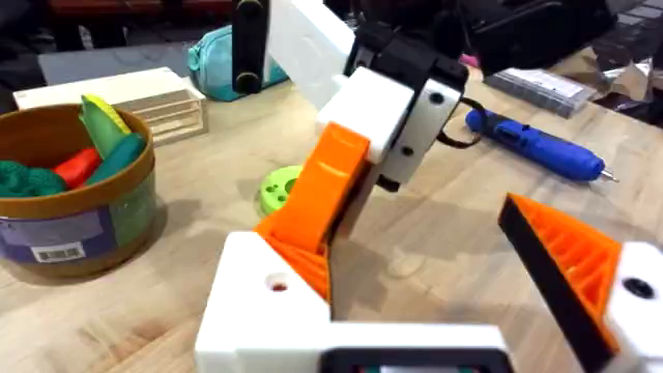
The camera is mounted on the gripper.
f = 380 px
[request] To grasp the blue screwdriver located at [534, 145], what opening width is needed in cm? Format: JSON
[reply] {"result_cm": 4.5}
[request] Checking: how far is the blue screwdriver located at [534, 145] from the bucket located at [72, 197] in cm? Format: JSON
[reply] {"result_cm": 57.2}
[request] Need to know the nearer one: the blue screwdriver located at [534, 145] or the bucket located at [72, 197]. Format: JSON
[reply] {"result": "bucket"}
